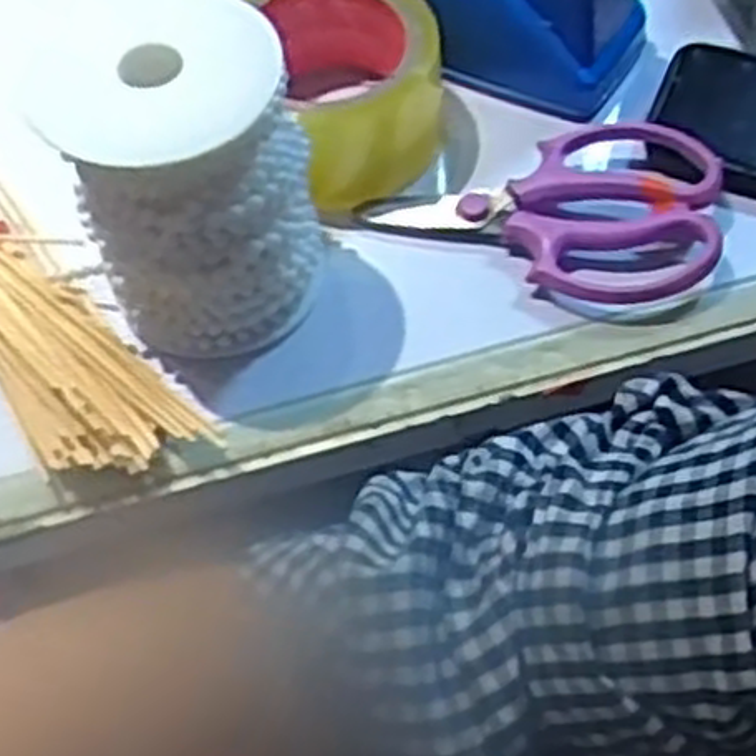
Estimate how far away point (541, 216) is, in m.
0.51
